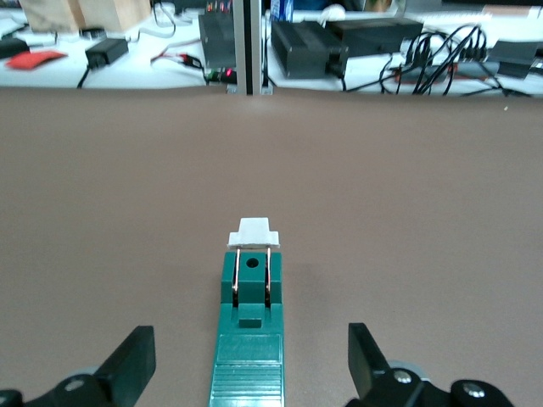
Please identify which of the load switch located at (250, 335) and pixel (484, 304) is nearest the camera. the load switch located at (250, 335)
Please identify which of pixel (204, 330) and pixel (272, 75) is nearest the camera. pixel (204, 330)
Please identify which of pixel (338, 93) and pixel (459, 321) is nearest the camera. pixel (459, 321)
Please identify which of pixel (293, 144) and pixel (277, 297) is nearest the camera. pixel (277, 297)
Find the real distance, not the image one, between the load switch located at (250, 335) and pixel (484, 304). Measure in inches. 7.5 inches
What is the true 3D distance from pixel (293, 144) to pixel (459, 321)? Measure in inches. 11.1 inches
Pixel (277, 297) and pixel (204, 330): distance? Measure in inches. 2.5 inches
